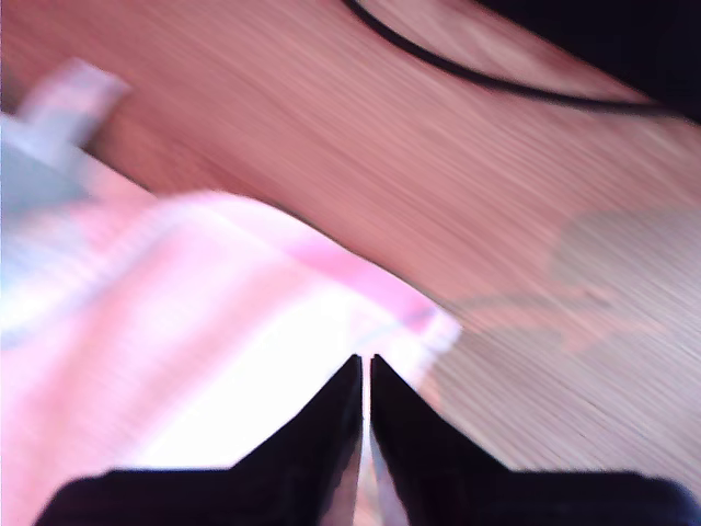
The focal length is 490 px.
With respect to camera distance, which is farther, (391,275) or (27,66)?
(27,66)

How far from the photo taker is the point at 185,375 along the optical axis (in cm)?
19.7

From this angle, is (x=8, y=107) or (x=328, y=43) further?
(x=8, y=107)

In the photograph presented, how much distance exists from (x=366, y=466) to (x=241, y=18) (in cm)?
18.9

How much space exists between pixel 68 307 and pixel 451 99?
174mm

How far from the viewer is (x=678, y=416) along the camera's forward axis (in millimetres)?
157

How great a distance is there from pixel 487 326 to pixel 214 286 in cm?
10.5

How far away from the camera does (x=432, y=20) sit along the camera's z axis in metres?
0.196

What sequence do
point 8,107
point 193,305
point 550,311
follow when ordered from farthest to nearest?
1. point 8,107
2. point 193,305
3. point 550,311

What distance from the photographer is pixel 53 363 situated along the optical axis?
20.0cm

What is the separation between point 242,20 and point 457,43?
0.093 metres

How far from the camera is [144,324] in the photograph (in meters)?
0.196

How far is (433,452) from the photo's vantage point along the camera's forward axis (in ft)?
0.272

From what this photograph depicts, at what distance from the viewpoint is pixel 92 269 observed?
204 mm

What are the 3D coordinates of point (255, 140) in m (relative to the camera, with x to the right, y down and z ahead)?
(-0.042, -0.051, 0.203)

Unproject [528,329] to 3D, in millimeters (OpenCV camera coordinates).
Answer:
(59, 22, 171)

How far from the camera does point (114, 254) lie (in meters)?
0.205

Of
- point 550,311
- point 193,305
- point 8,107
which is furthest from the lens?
point 8,107

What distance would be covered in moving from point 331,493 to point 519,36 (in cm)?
17.5

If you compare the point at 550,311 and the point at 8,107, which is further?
the point at 8,107

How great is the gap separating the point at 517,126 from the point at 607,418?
105mm

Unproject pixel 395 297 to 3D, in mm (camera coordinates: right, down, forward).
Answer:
(14, 12, 181)

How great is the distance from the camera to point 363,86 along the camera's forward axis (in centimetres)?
19.8
